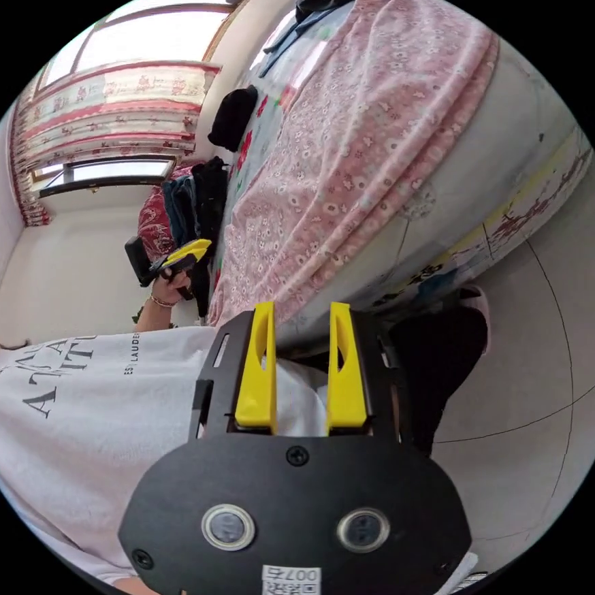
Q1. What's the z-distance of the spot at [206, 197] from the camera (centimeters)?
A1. 62.0 centimeters

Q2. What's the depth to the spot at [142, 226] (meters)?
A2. 1.010 meters

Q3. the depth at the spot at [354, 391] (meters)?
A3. 0.066 meters

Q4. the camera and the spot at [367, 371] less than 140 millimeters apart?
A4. yes

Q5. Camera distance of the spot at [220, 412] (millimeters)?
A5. 58 millimeters

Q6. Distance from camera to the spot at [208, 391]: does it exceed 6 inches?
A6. no

